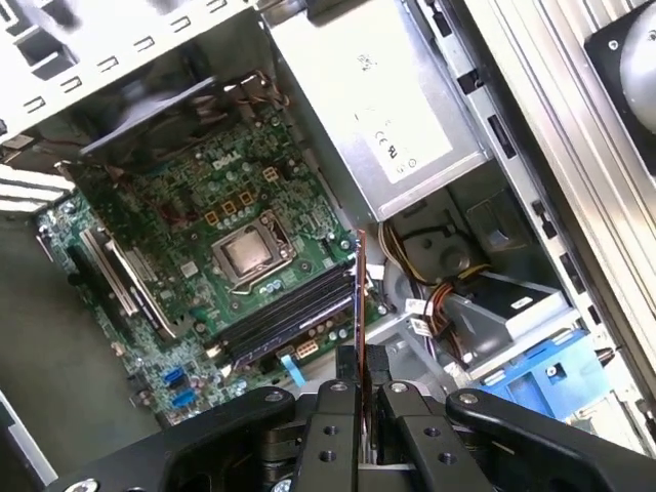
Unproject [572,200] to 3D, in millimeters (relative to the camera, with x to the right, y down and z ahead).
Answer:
(141, -29, 232)

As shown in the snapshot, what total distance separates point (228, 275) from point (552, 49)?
0.39 metres

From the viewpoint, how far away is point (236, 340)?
0.38 metres

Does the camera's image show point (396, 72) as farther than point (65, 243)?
No

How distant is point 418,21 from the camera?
0.23 metres

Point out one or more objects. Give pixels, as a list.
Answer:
- ram [360, 292]

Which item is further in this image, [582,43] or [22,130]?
[582,43]

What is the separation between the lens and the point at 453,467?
0.255 feet

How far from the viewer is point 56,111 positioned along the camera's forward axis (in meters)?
0.21

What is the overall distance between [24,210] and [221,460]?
14.38 inches

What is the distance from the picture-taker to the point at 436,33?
0.23 m

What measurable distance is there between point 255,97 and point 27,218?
23.7 cm

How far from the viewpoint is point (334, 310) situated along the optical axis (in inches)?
14.32

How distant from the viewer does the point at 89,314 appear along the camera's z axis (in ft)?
1.24

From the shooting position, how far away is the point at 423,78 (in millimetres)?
238

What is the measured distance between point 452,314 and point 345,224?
12.9 centimetres

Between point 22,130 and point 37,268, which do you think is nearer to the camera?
point 22,130

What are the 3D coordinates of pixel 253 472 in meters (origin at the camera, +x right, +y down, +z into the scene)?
(-0.020, 0.058, 0.106)
